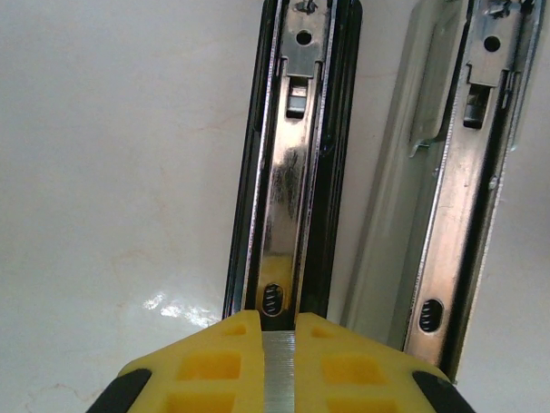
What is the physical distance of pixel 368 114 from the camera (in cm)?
11.8

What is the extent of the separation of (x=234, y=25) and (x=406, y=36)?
57 millimetres

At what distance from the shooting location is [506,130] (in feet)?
0.289

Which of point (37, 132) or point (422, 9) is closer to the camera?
point (422, 9)

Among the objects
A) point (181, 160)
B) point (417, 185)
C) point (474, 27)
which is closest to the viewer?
point (474, 27)

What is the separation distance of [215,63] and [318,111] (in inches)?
1.99

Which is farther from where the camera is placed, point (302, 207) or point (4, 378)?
point (4, 378)

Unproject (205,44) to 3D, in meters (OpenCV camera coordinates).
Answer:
(-0.024, -0.056, 0.123)

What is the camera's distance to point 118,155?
5.14 inches

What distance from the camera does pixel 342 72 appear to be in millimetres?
107

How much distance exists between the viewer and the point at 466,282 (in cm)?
9.2

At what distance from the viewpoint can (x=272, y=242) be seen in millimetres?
97

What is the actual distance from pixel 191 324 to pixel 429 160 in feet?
0.326

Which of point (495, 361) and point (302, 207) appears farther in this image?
point (495, 361)

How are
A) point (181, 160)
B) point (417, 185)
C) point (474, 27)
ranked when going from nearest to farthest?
point (474, 27), point (417, 185), point (181, 160)

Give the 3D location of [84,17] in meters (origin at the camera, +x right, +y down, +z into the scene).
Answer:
(-0.069, -0.068, 0.128)

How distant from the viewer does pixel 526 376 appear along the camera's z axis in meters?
0.119

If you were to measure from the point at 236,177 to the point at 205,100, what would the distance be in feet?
0.095

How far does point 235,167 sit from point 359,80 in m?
0.051

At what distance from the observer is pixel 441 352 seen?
0.307 ft

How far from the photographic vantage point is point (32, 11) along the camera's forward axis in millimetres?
130

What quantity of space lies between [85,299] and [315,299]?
8.9cm

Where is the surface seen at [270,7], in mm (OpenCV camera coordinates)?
(-1, -52, 93)
